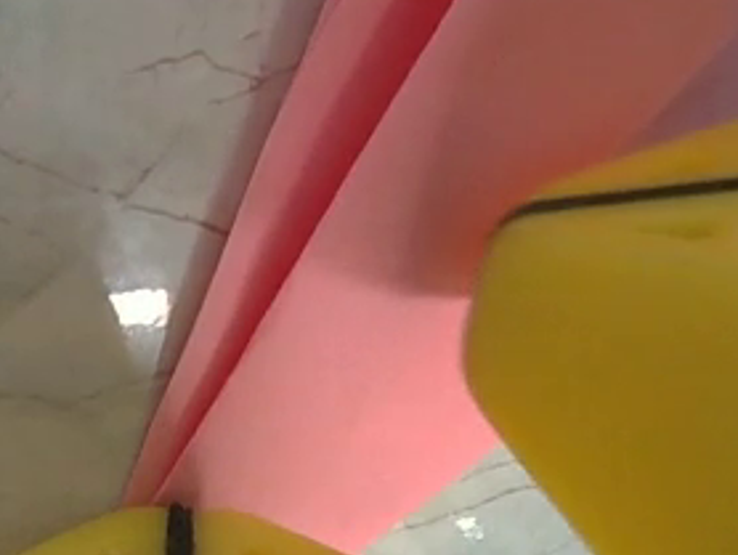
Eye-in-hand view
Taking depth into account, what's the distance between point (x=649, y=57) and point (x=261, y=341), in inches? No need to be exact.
2

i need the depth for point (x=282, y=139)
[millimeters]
86

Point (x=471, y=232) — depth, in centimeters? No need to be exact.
10

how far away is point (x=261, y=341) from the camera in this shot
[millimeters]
92

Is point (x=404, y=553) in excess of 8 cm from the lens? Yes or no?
yes

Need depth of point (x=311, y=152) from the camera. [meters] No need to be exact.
0.09

